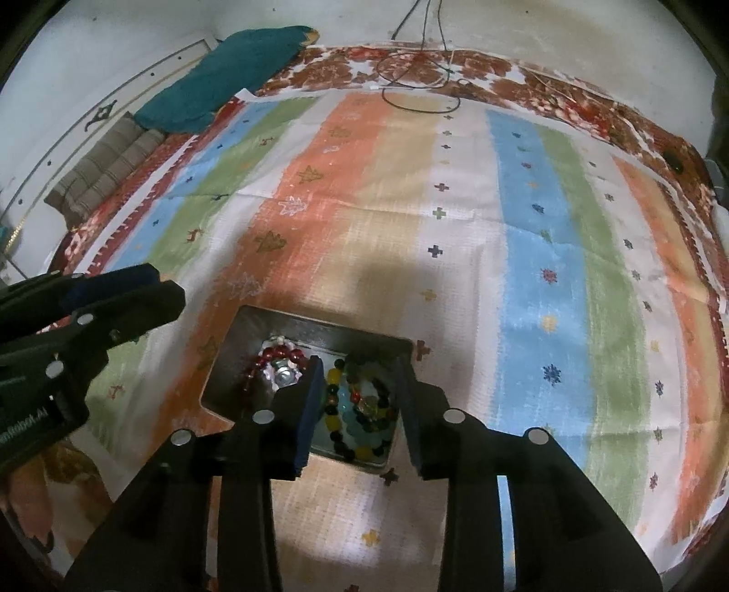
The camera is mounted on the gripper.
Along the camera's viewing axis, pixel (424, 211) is 328 mm out.
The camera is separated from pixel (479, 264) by 282 mm.
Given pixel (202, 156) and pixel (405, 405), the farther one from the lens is pixel (202, 156).
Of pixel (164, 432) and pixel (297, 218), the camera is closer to pixel (164, 432).
